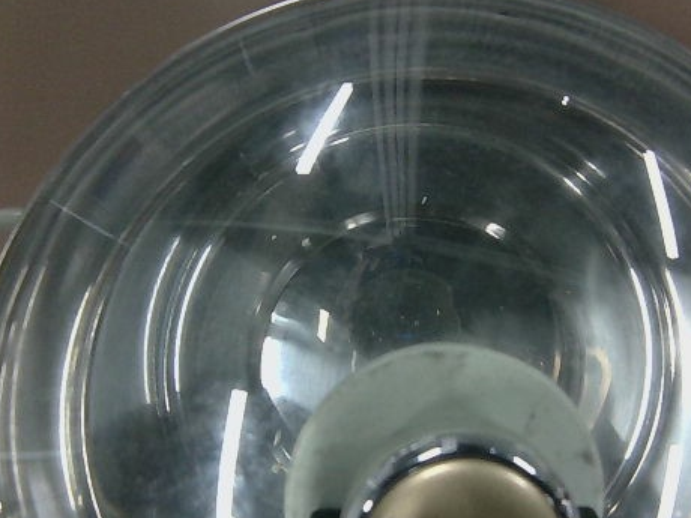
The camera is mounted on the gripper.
**Can you tell how far the spot at pixel [362, 394] is from the camera, in m? Number only.**
0.163

**Quick one: depth of the spot at pixel [194, 407], in m? Number only.**
0.249

**Is the spot at pixel [628, 59] farther from the camera than the spot at pixel [487, 140], or is it the other way around?**
spot at pixel [487, 140]

**depth from camera for the spot at pixel [488, 165]
Give it in m. Number only.**
0.247

**please estimate depth for the spot at pixel [457, 334]
Give it in m. Number only.**
0.269

**What is the distance between the camera and the spot at pixel [658, 409], in m? Number only.**
0.240

**Q: distance between the spot at pixel [194, 407] and the spot at pixel [628, 59], in m? Number only.**
0.180

**Say how far the spot at pixel [658, 409] is from the spot at pixel [487, 140]. Give it in m. Number only.**
0.115

